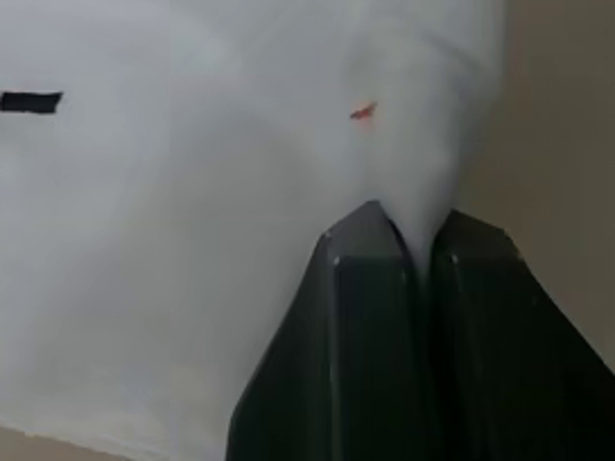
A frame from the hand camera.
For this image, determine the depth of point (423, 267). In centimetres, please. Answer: 8 cm
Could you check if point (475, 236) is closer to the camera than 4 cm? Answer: No
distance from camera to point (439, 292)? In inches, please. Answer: 3 in
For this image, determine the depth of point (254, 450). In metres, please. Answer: 0.07 m
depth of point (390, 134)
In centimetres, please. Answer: 10 cm
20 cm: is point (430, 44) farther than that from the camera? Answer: No
